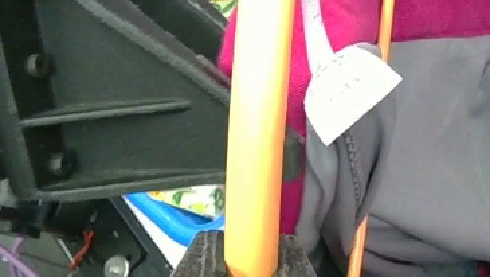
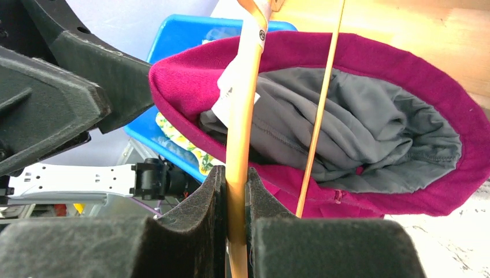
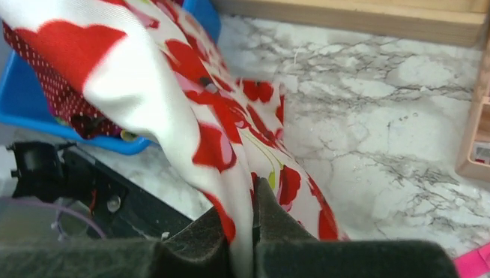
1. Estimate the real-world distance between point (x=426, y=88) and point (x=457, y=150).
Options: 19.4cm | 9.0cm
9.0cm
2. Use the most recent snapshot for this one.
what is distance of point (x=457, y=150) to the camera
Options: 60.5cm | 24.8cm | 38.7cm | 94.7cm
38.7cm
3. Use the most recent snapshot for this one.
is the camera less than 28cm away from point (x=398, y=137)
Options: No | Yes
No
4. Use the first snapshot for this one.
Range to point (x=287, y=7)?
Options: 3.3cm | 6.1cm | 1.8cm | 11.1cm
11.1cm
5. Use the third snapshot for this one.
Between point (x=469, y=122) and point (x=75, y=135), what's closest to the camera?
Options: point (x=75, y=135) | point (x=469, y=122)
point (x=469, y=122)
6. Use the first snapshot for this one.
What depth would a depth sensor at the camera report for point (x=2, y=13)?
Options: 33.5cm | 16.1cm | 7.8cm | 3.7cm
16.1cm
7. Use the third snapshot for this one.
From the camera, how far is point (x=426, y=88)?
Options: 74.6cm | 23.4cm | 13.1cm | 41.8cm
41.8cm
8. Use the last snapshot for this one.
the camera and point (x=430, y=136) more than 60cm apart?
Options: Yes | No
No
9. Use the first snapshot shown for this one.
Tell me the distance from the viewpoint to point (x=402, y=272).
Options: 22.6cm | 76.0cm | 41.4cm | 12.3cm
22.6cm
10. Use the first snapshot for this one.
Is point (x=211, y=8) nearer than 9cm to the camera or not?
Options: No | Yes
No
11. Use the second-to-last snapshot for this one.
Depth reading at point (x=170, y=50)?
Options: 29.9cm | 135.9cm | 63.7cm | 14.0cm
63.7cm
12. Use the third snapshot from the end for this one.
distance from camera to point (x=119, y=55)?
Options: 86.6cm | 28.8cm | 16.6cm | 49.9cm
16.6cm
